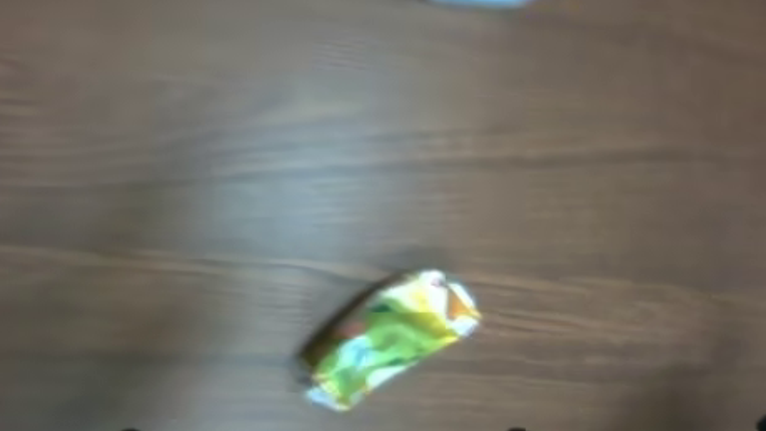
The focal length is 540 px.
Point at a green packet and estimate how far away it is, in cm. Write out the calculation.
Location: (414, 316)
Edges: (310, 380), (462, 286)
Size in the image = sqrt((462 - 310)**2 + (380 - 286)**2) = 179 px
Real size ~ 13.0 cm
Depth = focal length * real size / size in the image = 540 * 13.0 / 179 = 39.2 cm
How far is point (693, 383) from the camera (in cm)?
49.1
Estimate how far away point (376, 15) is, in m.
0.41
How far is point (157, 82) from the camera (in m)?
0.39
